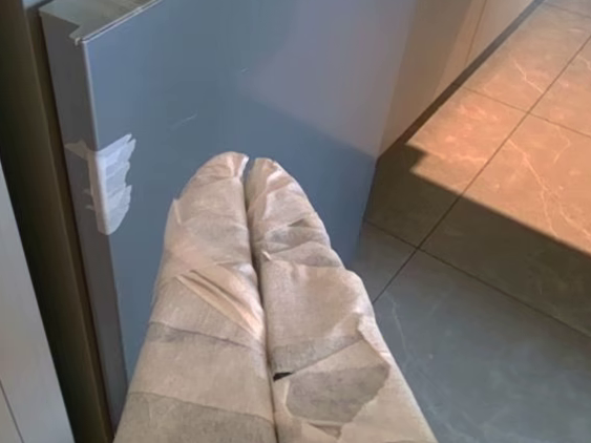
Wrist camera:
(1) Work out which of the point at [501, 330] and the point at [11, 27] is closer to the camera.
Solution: The point at [11, 27].
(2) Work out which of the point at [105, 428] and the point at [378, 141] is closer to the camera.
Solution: The point at [105, 428].
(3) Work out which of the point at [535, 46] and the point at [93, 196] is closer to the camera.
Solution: The point at [93, 196].
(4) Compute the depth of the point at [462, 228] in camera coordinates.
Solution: ~149.7 cm.
